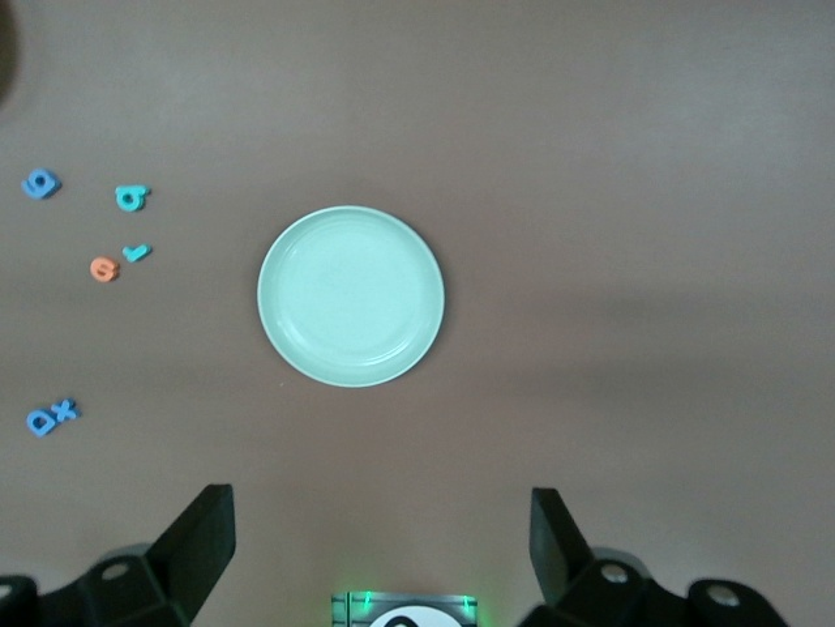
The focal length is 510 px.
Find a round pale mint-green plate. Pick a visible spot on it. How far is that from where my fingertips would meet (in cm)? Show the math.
Where the fingertips would meet: pixel (387, 499), depth ~ 16.4 cm
Round pale mint-green plate: pixel (349, 281), depth ~ 55.5 cm
Forward = object depth - fingertip depth = 55.5 - 16.4 = 39.1 cm
Right of the fingertips ~ -6.8 cm
Down from the fingertips ~ -9.7 cm
Total distance = sqrt(forward**2 + right**2 + down**2) = sqrt(39.1**2 + (-6.8)**2 + (-9.7)**2) = 40.9 cm
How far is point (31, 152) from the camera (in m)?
0.526
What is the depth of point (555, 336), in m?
0.575
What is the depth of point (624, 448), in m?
0.612
